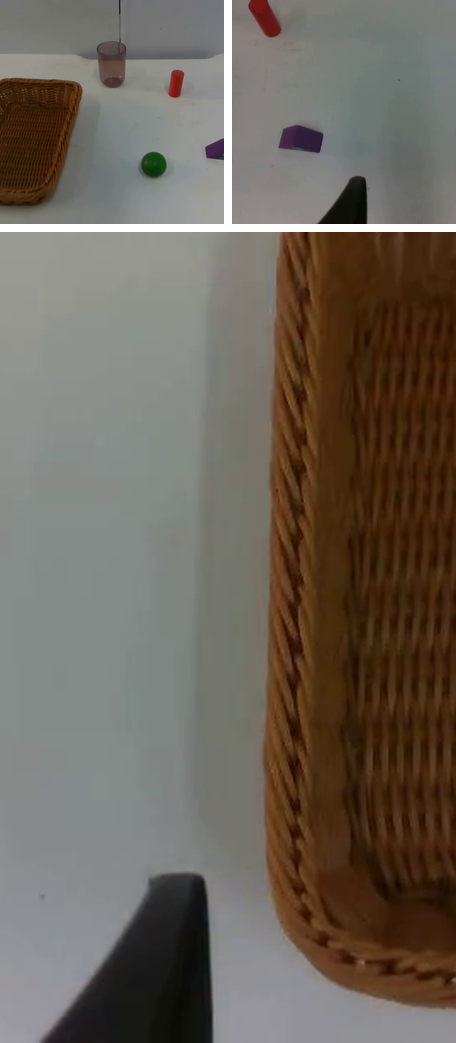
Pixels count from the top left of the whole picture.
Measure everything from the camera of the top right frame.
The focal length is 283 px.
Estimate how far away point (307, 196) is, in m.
0.384
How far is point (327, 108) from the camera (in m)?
0.428
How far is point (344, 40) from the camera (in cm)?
47.0
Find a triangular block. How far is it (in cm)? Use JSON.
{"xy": [300, 139], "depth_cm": 38.2}
